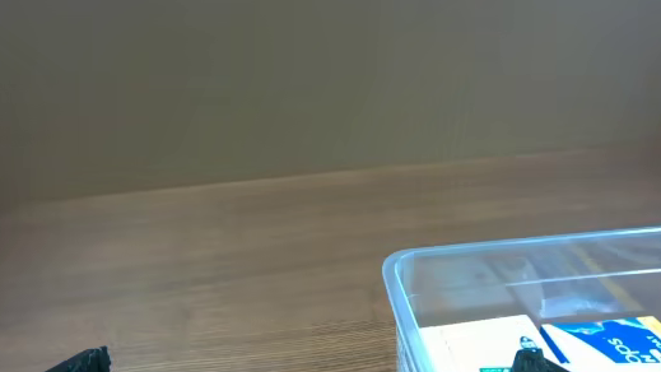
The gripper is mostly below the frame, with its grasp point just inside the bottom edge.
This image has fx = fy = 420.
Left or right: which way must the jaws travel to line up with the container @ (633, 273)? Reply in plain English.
The answer is right.

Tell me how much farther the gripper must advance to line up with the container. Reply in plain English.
175 millimetres from the fingertips.

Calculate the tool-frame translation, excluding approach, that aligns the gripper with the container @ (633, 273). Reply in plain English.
The gripper should go 227 millimetres to the right and 86 millimetres down.

